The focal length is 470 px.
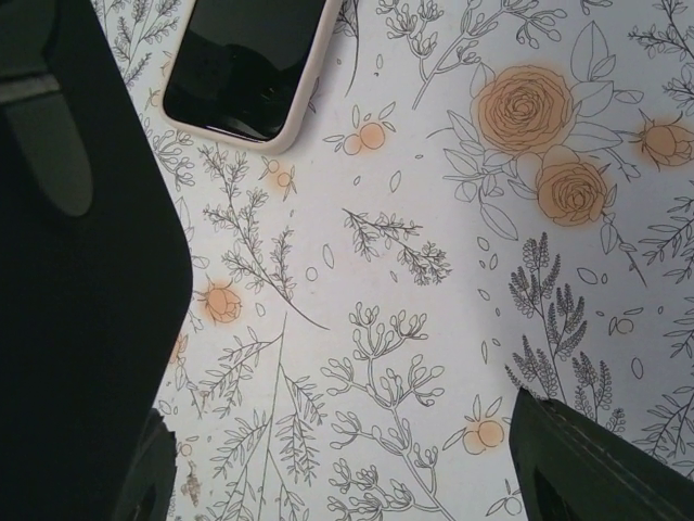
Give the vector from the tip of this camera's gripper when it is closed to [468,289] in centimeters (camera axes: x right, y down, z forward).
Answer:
(5.1, -2.3, 10.2)

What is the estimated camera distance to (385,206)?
21.0cm

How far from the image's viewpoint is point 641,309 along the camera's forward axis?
0.590 feet

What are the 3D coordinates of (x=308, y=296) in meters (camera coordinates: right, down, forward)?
(-0.018, 0.017, 0.216)

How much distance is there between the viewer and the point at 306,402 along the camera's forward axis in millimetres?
211

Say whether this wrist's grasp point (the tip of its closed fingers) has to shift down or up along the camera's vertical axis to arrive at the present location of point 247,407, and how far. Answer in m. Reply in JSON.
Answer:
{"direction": "down", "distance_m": 0.035}

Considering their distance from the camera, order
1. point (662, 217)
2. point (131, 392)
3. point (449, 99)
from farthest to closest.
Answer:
point (449, 99)
point (662, 217)
point (131, 392)

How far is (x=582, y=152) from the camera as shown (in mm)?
190

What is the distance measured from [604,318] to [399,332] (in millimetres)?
82

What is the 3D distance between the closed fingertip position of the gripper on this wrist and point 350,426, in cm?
11.7

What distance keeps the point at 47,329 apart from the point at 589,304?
0.615 ft

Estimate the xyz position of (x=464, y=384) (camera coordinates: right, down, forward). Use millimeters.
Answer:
(49, 52, 194)

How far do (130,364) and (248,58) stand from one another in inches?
7.64

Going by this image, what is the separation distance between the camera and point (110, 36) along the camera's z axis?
0.847 feet

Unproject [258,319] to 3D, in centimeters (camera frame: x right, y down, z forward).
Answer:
(-4.2, 2.8, 22.1)

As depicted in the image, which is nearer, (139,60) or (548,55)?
(548,55)

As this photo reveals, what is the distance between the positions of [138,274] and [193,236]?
0.568 feet

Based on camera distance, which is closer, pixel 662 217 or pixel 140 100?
pixel 662 217

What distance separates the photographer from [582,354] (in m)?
0.184

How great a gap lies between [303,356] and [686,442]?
15.4 cm

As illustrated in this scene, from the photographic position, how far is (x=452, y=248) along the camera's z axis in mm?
201

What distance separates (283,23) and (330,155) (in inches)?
2.59

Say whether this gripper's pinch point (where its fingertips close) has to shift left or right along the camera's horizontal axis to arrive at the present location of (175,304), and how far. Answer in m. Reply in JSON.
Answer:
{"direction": "left", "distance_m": 0.030}

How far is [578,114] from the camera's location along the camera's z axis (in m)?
0.192

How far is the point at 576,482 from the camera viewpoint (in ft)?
0.250

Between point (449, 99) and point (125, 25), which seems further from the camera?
point (125, 25)

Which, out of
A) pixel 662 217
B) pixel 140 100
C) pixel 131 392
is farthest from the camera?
pixel 140 100
